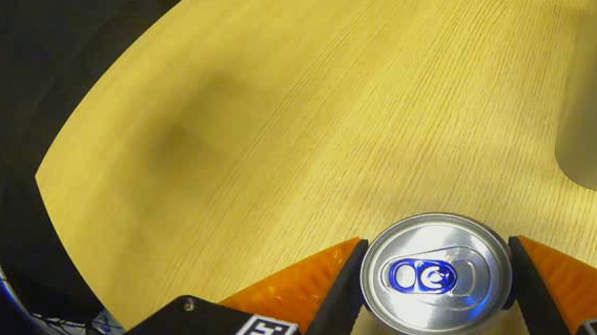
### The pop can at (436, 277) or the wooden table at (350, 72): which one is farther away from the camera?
the wooden table

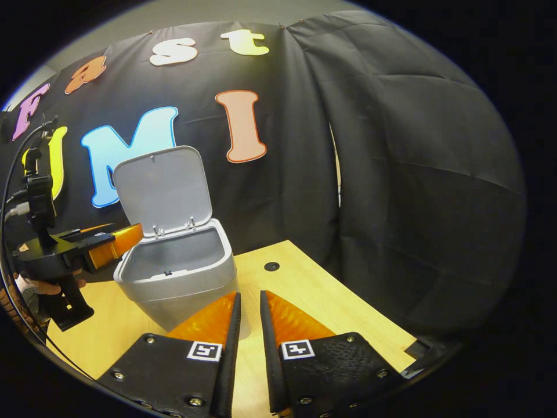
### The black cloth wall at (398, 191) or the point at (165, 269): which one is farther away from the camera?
the black cloth wall at (398, 191)

